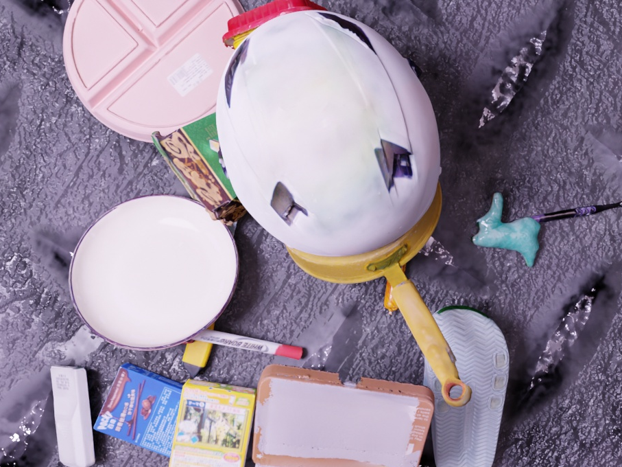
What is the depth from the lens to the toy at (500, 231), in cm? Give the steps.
Opposite edges: (476, 221), (539, 246)
Real size across the line of sight ~ 8.8 cm
Apparent size = sqrt((539 - 476)**2 + (246 - 221)**2) = 68 px
Focal length ~ 630 px
Distance from the camera = focal length * real size / apparent size = 630 * 8.8 / 68 = 81.5 cm
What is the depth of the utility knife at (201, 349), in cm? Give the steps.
Opposite edges: (236, 225), (185, 369)
Real size across the line of sight ~ 19.1 cm
Apparent size = sqrt((236 - 185)**2 + (369 - 225)**2) = 153 px
Distance from the camera = focal length * real size / apparent size = 630 * 19.1 / 153 = 78.6 cm
